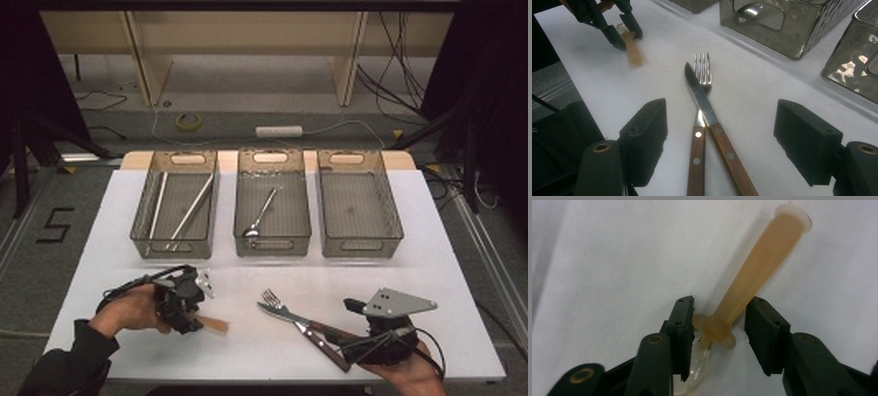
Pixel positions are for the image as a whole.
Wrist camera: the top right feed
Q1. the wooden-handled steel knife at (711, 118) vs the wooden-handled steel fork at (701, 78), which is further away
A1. wooden-handled steel fork

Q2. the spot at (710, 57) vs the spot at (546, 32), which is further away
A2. spot at (546, 32)

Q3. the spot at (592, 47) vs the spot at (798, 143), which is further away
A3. spot at (592, 47)

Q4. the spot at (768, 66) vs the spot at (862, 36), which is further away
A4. spot at (768, 66)

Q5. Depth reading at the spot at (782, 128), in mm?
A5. 91

